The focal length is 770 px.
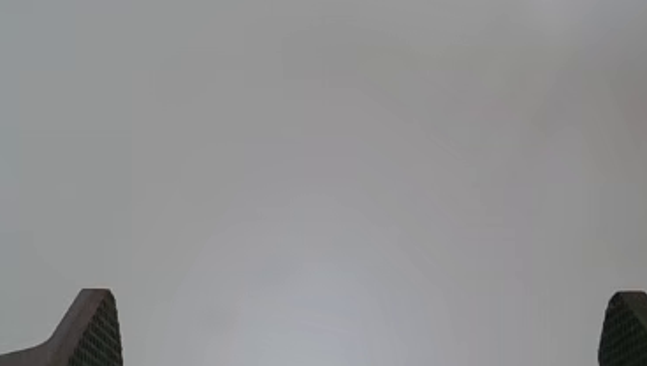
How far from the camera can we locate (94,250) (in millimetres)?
411

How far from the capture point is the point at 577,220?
477mm

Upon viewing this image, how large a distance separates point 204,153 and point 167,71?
5.3 cm

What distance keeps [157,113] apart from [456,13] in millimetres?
199

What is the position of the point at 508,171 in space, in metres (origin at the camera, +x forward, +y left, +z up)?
(0.478, -0.114, 0.006)

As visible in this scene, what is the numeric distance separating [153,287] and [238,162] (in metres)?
0.09

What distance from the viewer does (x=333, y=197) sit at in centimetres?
45.1

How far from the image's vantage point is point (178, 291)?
1.363 feet

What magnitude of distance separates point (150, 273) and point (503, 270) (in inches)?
8.20

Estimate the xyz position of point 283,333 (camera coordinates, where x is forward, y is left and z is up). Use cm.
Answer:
(42.2, 2.2, -8.4)

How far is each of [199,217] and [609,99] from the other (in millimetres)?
273

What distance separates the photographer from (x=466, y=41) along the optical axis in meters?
0.50

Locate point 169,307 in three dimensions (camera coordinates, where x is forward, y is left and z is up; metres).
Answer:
(0.412, 0.084, -0.068)

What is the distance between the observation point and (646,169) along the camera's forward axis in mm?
492

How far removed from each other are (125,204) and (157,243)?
28 mm

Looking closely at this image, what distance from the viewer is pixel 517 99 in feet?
1.61

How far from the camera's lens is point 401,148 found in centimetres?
46.9

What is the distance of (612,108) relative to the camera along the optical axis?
500 millimetres
